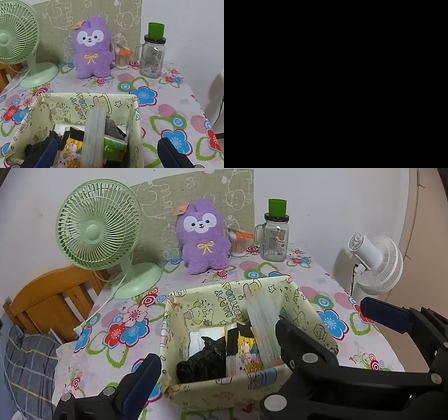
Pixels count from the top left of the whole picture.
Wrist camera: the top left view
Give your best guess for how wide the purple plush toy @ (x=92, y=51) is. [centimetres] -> 12.3 cm
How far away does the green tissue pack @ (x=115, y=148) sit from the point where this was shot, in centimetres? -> 20.5 cm
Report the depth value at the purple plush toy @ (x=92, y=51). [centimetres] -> 43.6 cm
